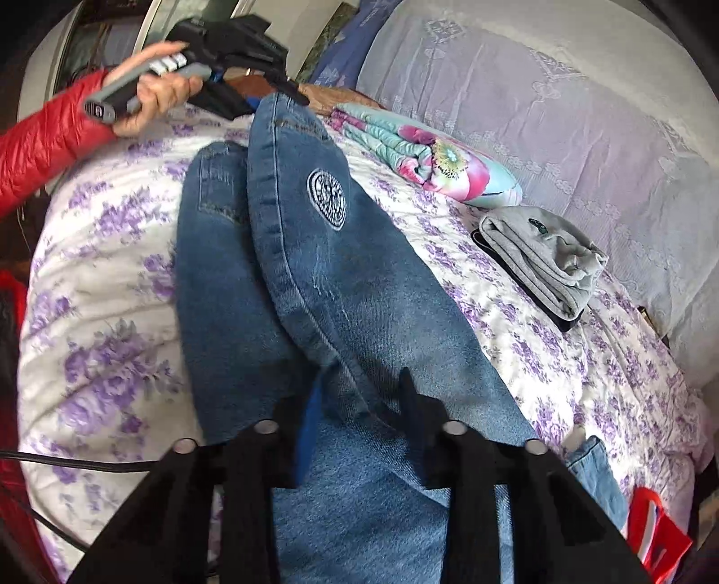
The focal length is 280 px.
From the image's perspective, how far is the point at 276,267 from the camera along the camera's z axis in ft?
0.468

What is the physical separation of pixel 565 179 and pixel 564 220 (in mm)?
298

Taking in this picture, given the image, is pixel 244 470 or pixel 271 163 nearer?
pixel 244 470

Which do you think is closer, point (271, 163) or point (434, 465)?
point (434, 465)

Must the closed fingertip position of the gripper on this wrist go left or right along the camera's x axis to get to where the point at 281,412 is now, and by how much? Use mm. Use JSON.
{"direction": "left", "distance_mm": 28}

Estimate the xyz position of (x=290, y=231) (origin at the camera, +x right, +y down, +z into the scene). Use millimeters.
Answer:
(-40, -43, 149)

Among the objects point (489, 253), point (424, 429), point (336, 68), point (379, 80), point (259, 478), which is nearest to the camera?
point (259, 478)

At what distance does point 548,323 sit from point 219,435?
43.0cm

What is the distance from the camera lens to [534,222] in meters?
0.442

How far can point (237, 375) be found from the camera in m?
0.118

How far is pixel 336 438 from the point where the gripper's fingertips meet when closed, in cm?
3.0

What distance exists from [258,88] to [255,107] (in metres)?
0.547

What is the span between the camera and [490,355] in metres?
0.227

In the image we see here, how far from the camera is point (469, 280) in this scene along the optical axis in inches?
12.66

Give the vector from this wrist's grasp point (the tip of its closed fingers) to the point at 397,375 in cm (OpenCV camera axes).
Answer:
(1.6, -0.2, 0.4)

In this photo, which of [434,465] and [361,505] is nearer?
[434,465]

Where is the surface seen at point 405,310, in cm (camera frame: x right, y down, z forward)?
(2.5, 0.3, 16.0)

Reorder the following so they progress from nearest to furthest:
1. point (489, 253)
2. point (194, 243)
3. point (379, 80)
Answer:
point (194, 243), point (489, 253), point (379, 80)

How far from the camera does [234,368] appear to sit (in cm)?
12.0

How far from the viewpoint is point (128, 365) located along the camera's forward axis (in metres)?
0.097

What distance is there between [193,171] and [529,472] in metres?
0.299

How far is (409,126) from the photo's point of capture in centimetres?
49.6

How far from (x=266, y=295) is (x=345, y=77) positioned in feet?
4.928

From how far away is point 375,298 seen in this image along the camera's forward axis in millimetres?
159

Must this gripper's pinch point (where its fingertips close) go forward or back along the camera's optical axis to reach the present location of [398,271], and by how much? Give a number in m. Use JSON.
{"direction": "forward", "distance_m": 0.048}

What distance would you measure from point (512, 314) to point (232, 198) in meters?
0.332

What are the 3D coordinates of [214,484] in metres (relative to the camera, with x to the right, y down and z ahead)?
(-0.045, 0.055, 0.063)
